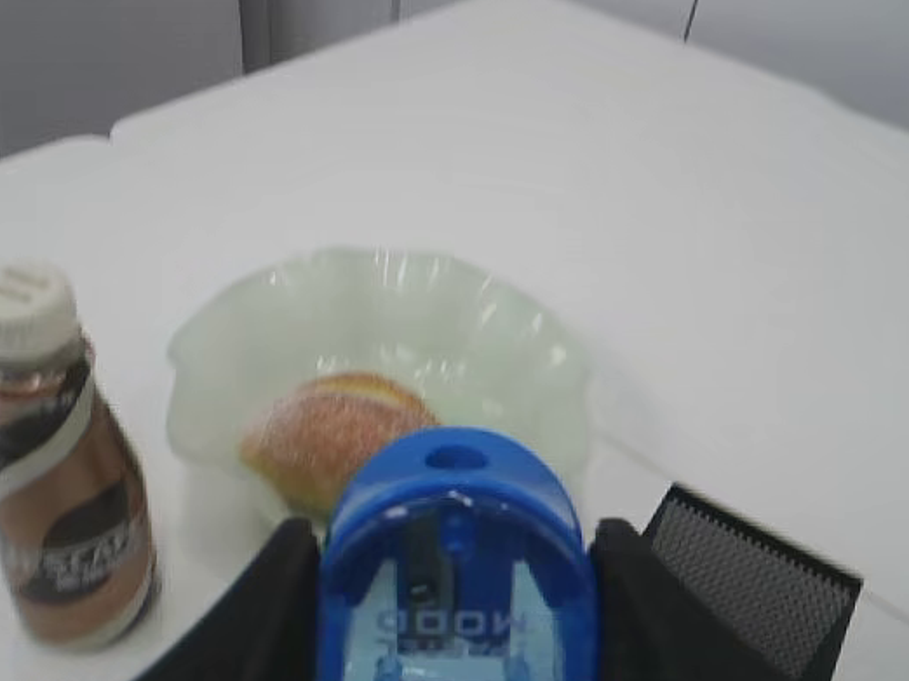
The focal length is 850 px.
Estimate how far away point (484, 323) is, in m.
0.514
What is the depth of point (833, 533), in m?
0.462
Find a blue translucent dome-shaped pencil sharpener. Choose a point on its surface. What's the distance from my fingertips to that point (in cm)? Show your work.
Where the fingertips would meet: pixel (449, 543), depth ≈ 12.1 cm
Blue translucent dome-shaped pencil sharpener: pixel (460, 596), depth ≈ 10.4 cm
Ahead = object depth - fingertip depth = 10.4 - 12.1 = -1.7 cm
Right of the fingertips ≈ 0.2 cm
Down from the fingertips ≈ 0.3 cm
Straight-line distance = sqrt(ahead^2 + right^2 + down^2) = sqrt((-1.7)^2 + 0.2^2 + 0.3^2) = 1.7 cm
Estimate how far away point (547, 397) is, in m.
0.472
